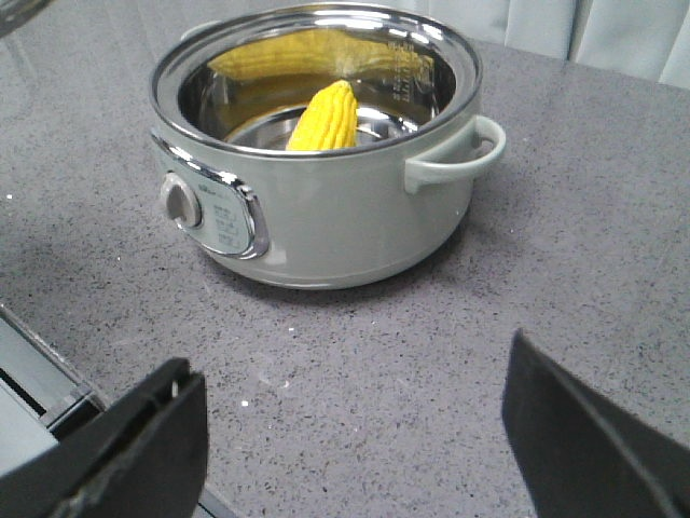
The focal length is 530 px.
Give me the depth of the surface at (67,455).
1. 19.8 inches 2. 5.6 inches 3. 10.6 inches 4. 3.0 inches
4.
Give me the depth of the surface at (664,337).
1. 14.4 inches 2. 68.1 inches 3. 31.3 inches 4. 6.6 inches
1.
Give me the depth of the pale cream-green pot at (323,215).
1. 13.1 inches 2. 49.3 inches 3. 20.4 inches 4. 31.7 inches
1.
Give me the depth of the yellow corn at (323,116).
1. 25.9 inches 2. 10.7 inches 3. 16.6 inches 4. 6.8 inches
3.
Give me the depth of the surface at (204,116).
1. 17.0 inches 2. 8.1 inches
1.
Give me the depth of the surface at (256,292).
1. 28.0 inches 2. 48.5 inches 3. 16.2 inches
3.
